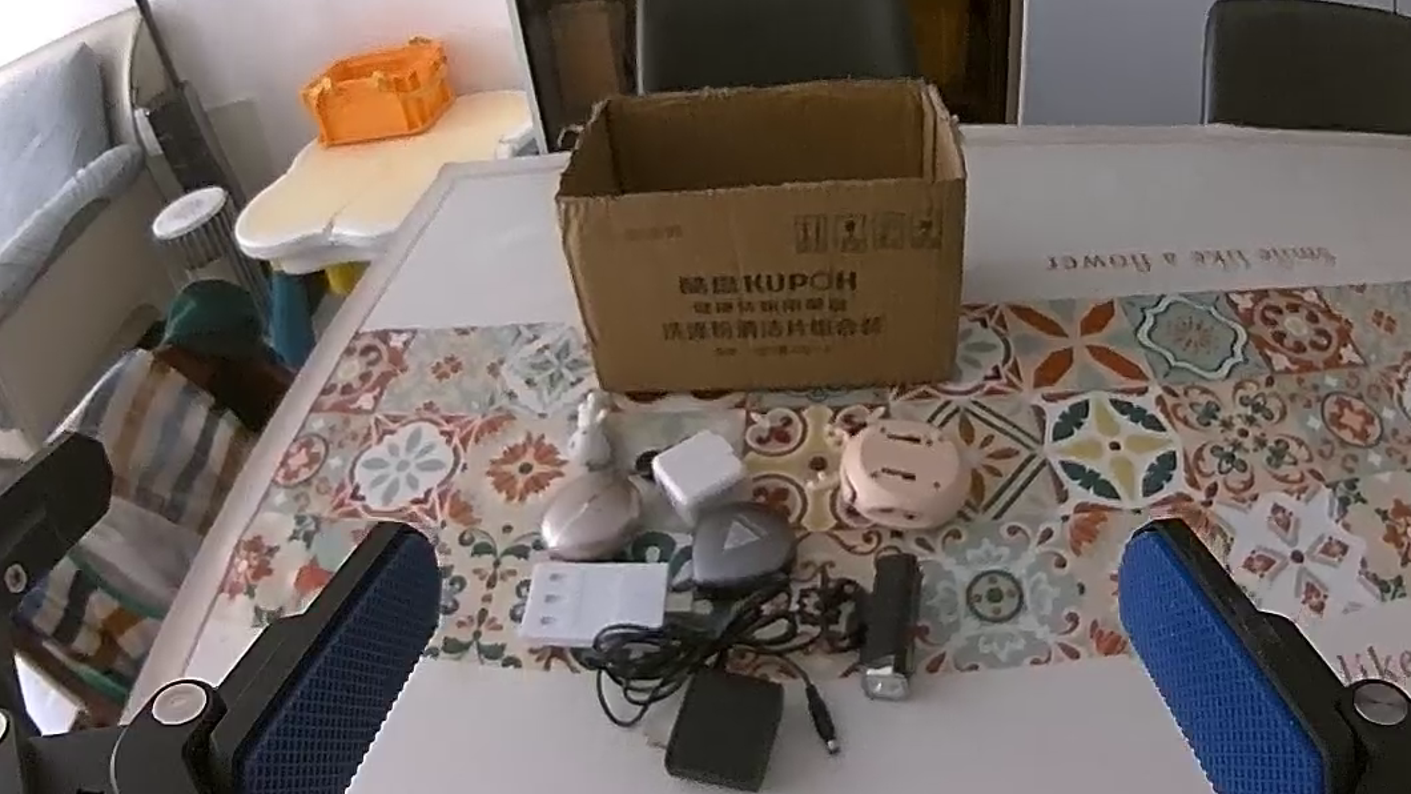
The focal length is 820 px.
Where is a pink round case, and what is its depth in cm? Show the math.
Location: (904, 473)
Edges: (839, 474), (971, 474)
Size in the image = 971 - 839 = 132 px
True size: about 7.1 cm
Depth = focal length * true size / size in the image = 820 * 7.1 / 132 = 44.1 cm
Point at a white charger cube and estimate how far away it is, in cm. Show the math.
Location: (698, 473)
Edges: (666, 494), (733, 451)
Size in the image = sqrt((733 - 666)^2 + (494 - 451)^2) = 80 px
True size: about 4.5 cm
Depth = focal length * true size / size in the image = 820 * 4.5 / 80 = 46.1 cm
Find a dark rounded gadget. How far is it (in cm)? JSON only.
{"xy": [742, 550], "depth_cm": 40.0}
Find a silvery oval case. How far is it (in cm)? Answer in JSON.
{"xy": [591, 520], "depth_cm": 42.1}
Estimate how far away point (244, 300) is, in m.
0.598
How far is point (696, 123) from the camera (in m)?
0.569
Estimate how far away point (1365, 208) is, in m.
0.656
